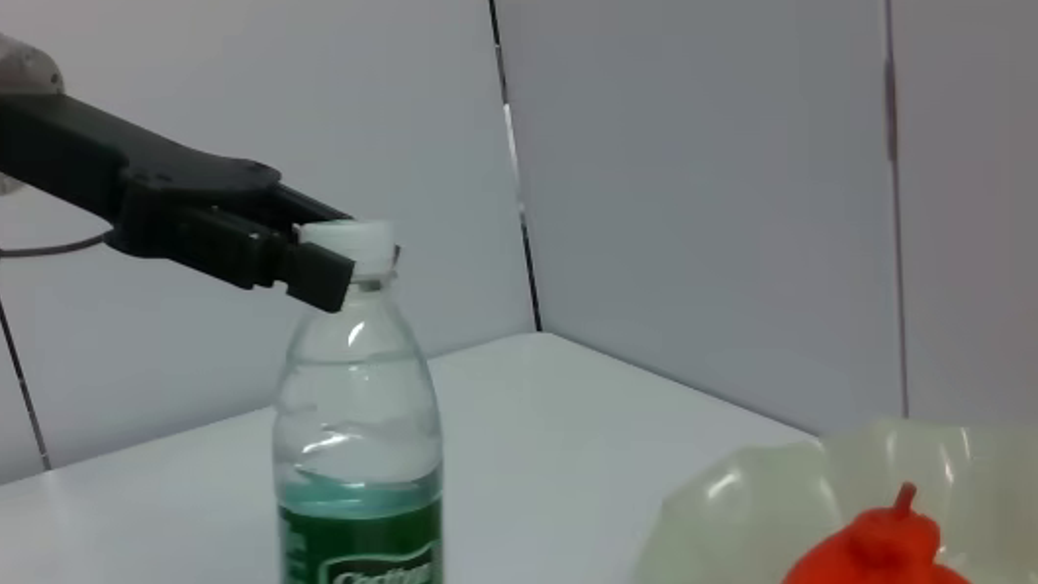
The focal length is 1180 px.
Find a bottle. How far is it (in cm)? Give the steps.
Location: (357, 449)
Edge pixels: (279, 491), (441, 489)
Apparent span = √((441 - 279)² + (491 - 489)²) = 162 px
Physical span ≈ 5.7 cm
Distance = focal length · physical span / apparent span = 1180 · 5.7 / 162 = 41.5 cm
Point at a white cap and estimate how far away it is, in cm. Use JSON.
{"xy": [365, 242], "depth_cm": 41.0}
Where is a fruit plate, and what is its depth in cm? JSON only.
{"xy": [745, 522], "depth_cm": 53.3}
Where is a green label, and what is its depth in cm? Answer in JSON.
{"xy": [361, 581], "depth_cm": 41.1}
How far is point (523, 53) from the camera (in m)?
0.874
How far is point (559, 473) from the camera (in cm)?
69.9
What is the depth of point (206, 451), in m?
0.828
